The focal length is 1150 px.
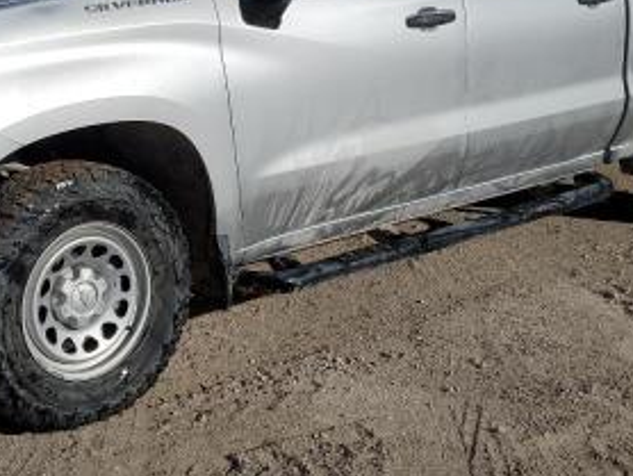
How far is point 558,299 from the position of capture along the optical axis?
16.3 ft

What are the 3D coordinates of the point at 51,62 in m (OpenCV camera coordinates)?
(-0.79, -0.52, 3.34)

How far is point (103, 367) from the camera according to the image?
12.0ft

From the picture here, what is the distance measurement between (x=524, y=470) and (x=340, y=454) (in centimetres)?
53

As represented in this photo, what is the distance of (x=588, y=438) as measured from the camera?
3674 mm

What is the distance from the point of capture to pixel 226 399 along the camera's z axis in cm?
394

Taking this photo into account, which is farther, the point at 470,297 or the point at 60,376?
the point at 470,297

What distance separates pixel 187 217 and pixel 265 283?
0.42 metres

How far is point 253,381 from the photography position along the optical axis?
410 centimetres

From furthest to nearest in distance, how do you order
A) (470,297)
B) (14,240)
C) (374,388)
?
1. (470,297)
2. (374,388)
3. (14,240)

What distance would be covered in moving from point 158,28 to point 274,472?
1.40m

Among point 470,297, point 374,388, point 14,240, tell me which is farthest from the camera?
point 470,297

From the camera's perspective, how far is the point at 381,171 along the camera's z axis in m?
4.36

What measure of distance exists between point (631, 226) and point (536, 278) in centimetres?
110

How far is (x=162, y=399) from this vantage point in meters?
3.95

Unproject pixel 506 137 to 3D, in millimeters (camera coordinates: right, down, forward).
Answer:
(776, -416, 4841)

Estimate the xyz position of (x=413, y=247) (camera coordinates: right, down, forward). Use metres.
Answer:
(0.37, 0.03, 4.58)

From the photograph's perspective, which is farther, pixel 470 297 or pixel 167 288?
pixel 470 297

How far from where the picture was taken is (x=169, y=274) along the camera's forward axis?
3742 millimetres

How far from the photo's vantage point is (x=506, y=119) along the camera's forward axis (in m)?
4.82

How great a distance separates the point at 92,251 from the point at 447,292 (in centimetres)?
193

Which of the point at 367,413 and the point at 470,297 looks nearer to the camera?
the point at 367,413

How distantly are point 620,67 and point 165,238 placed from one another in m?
2.61
